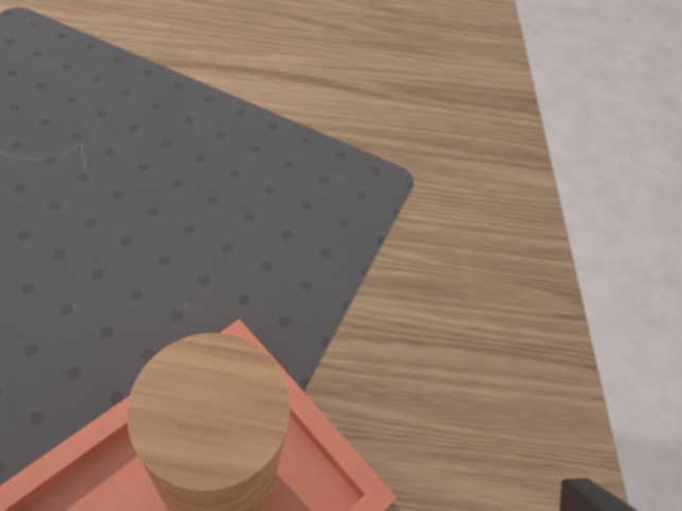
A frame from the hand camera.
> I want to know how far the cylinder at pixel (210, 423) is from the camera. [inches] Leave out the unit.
4.8
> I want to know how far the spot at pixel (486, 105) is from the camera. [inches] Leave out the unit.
13.2
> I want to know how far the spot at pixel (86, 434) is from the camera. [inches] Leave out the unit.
7.4
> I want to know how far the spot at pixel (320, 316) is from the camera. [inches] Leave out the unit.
9.5
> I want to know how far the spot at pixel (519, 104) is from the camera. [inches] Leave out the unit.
13.4
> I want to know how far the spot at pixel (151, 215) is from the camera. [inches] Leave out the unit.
10.1
